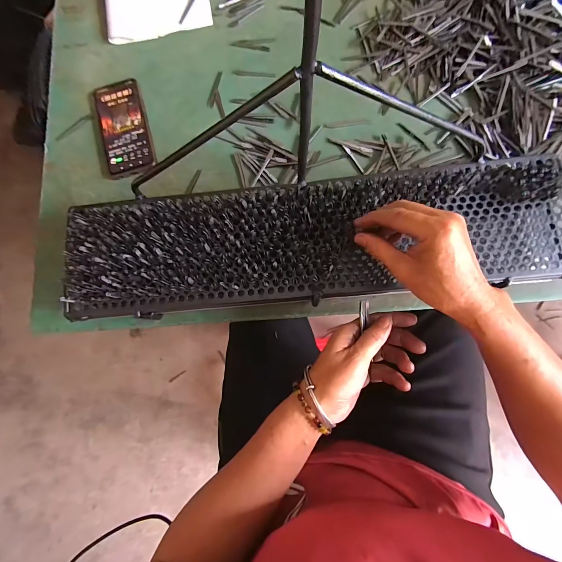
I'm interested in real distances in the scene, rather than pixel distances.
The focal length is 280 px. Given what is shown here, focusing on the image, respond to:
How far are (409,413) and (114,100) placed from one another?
0.660 m

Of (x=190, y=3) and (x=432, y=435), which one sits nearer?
(x=432, y=435)

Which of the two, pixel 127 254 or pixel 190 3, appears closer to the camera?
pixel 127 254

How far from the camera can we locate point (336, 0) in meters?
0.471

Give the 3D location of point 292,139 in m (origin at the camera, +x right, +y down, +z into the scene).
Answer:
(0.018, -0.219, 0.438)

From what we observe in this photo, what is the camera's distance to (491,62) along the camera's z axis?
0.415 metres

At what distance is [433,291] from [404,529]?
0.188 metres

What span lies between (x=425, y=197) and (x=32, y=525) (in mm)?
1581

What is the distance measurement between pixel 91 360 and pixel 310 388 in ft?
3.714

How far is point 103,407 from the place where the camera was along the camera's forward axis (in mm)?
972

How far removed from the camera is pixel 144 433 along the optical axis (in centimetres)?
98.7

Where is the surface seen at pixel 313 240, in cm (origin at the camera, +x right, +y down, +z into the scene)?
(3.8, -4.8, 33.5)

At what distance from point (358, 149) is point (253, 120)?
16.8 centimetres

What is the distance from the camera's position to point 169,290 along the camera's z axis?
1.100 ft

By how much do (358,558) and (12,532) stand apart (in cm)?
147.3

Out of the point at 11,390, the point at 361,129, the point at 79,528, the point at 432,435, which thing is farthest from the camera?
the point at 11,390

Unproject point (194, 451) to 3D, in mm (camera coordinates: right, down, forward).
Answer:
(-299, 591, 979)

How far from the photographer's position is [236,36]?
477 mm

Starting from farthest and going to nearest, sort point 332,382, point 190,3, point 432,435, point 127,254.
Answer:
point 190,3
point 432,435
point 127,254
point 332,382

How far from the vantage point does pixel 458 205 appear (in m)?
0.335

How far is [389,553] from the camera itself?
0.658 ft

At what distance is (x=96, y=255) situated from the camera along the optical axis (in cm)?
33.1

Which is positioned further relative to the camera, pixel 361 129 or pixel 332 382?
pixel 361 129
